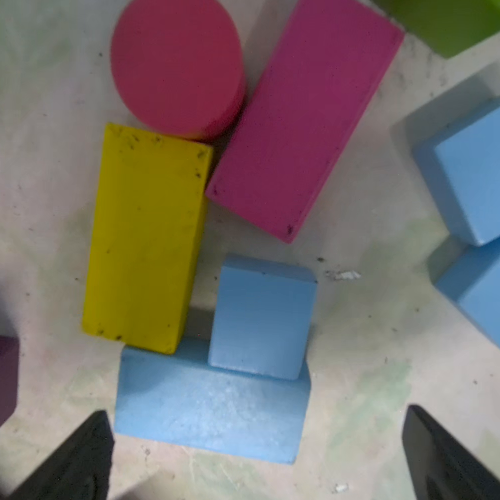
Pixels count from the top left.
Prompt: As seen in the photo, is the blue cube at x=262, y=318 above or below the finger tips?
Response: above

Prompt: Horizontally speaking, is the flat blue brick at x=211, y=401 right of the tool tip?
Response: no

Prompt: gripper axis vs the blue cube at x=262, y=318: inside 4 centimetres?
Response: yes

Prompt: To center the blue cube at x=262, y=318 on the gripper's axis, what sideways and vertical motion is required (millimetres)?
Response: 3 millimetres right, 21 millimetres up

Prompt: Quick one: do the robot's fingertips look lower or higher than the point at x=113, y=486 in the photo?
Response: higher

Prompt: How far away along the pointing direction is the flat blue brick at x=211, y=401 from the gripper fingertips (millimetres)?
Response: 9 millimetres

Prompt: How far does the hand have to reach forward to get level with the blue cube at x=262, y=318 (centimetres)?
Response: 1.7 centimetres

